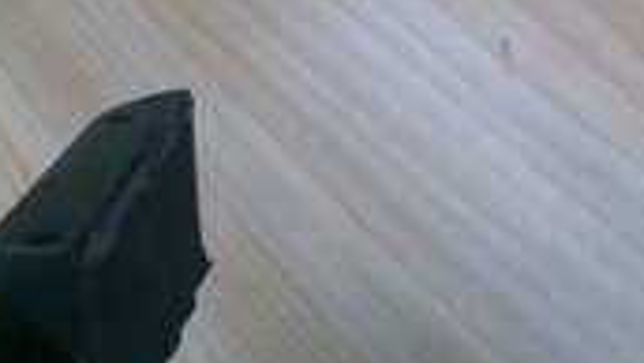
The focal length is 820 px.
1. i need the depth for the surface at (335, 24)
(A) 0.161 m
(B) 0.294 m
A
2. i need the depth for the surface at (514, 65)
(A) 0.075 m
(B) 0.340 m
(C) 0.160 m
C
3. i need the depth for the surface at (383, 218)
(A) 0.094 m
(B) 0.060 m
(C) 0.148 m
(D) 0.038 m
C
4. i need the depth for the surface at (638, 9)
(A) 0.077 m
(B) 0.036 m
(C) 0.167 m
C
